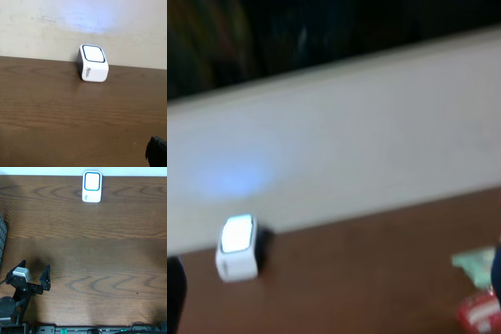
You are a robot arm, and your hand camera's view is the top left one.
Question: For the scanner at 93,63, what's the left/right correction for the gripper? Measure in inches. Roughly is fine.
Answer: 3 inches to the right

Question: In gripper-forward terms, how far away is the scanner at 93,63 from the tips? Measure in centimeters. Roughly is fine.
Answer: 41 centimeters

